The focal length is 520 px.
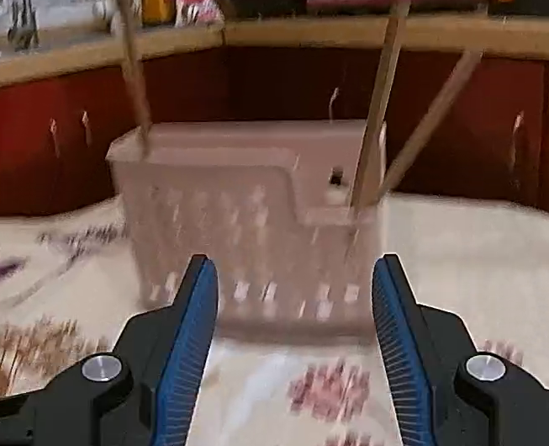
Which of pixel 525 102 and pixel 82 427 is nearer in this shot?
pixel 82 427

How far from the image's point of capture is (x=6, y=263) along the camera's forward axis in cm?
51.8

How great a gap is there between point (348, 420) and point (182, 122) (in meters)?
0.89

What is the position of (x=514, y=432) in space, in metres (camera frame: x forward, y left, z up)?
(0.062, -0.032, -0.030)

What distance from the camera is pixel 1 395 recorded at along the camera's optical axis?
329mm

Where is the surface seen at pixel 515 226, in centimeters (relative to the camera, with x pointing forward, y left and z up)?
(53.2, -26.5, -1.1)

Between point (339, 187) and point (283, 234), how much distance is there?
0.07 metres

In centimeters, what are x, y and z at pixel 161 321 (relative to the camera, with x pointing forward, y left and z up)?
(9.7, 2.1, -1.9)

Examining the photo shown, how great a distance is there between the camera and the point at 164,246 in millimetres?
368

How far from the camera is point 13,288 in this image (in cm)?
47.0

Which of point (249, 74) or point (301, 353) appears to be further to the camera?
point (249, 74)

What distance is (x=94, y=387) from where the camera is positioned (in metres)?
0.07

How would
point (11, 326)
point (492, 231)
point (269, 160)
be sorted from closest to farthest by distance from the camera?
point (269, 160) → point (11, 326) → point (492, 231)

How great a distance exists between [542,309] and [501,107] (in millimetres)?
381

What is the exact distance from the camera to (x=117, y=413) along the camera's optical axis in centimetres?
7.3

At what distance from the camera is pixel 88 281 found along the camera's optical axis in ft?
1.57

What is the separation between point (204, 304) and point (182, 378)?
2.4cm

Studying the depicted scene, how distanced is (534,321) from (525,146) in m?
0.37

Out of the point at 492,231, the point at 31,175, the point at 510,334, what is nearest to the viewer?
the point at 510,334

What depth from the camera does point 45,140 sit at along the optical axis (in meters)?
0.90

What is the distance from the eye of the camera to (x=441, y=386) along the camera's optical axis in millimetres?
75

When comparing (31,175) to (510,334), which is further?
(31,175)

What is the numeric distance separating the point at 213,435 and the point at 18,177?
0.75 m
